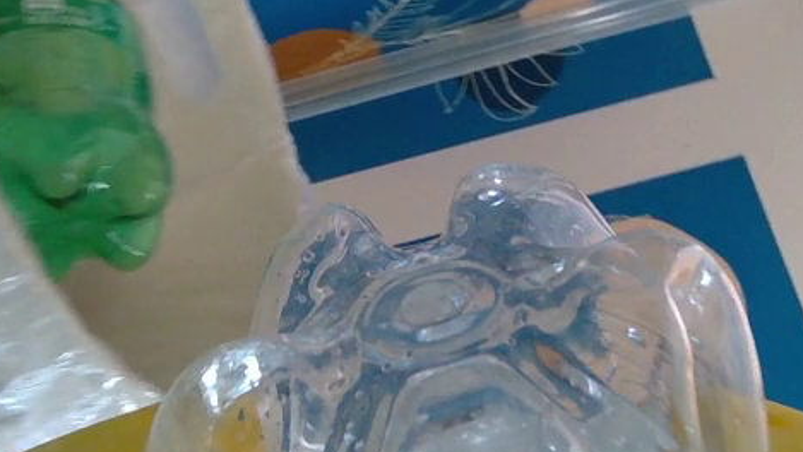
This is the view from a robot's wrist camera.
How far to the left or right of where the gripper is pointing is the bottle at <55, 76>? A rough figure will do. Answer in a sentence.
Seen from the wrist camera, the bottle at <55, 76> is offset from the fingertips by 5 in left.
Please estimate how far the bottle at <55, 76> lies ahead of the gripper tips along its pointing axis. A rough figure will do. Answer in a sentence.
The gripper's remaining advance to be level with the bottle at <55, 76> is 6 in.
